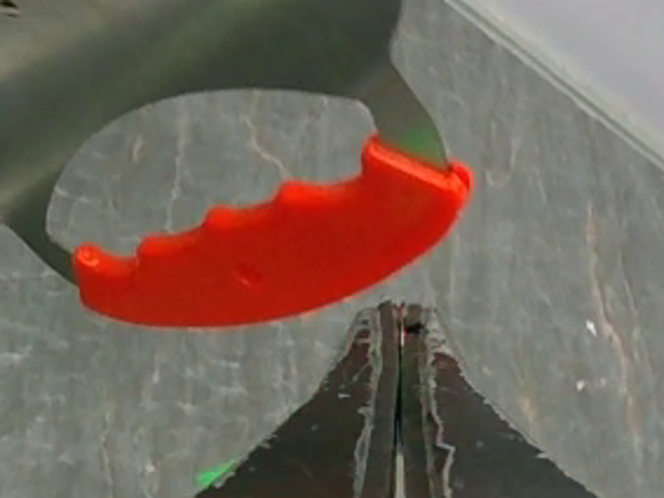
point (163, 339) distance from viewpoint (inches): 20.0
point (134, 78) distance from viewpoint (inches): 7.0
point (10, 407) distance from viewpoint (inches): 17.9
